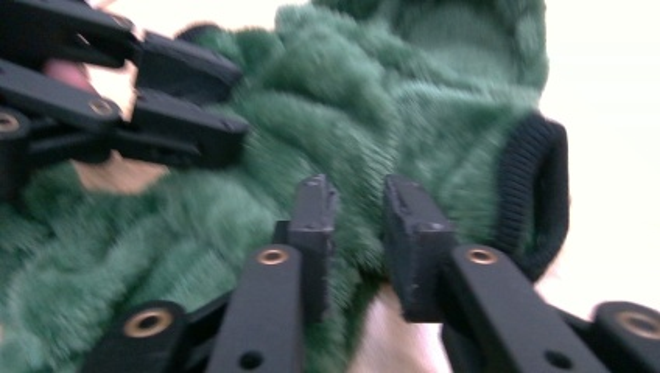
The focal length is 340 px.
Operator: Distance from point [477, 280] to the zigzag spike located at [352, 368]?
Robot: no zigzag spike in view
Operator: Give the pixel coordinates of the fleece.
Robot: [389, 76]
Operator: Find the distance between point [223, 223] and point [427, 106].
Robot: 2.9 in
